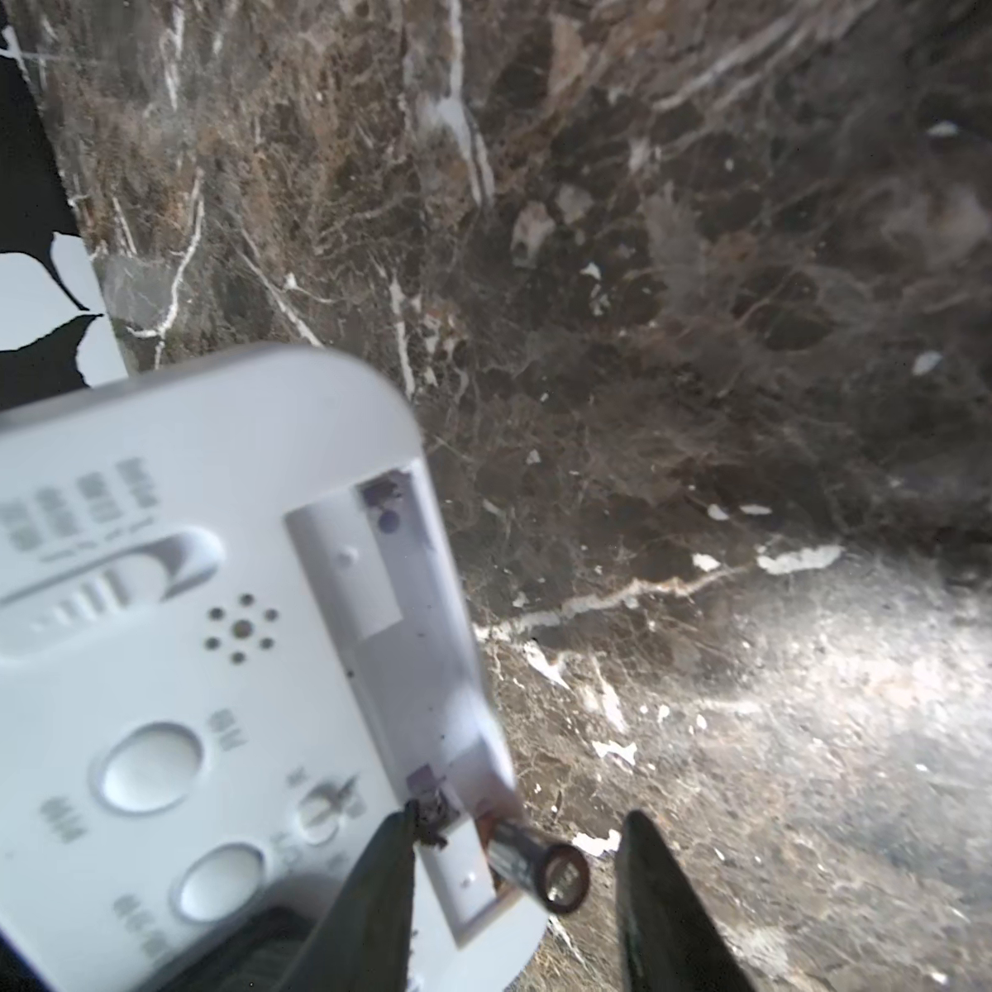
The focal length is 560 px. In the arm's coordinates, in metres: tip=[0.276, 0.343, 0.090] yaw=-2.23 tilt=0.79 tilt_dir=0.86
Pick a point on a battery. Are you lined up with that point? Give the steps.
Battery: at (545, 865)
Where the gripper would land if lowered straight down: (725, 632)
Gap right in the image ≈ 0.003 m
Gap up in the image ≈ -0.012 m
Image right, in the arm's axes = (cos(yaw), sin(yaw)) = (cos(-2.23), sin(-2.23)) = (-0.612, -0.790)
Image up, in the arm's axes = (-sin(yaw), cos(yaw)) = (0.790, -0.612)
Move = gap right × image right + gap up × image up = 0.003 × (-0.612, -0.790) + (-0.012) × (0.790, -0.612) = (-0.011, 0.005) m
New position = tip + move = (0.276, 0.343) + (-0.011, 0.005) = (0.265, 0.348) m
Distance to move = √((-0.011)² + 0.005²) = 0.012 m
Lined up (within 0.02 m)? 0.012 < 0.02, so yes
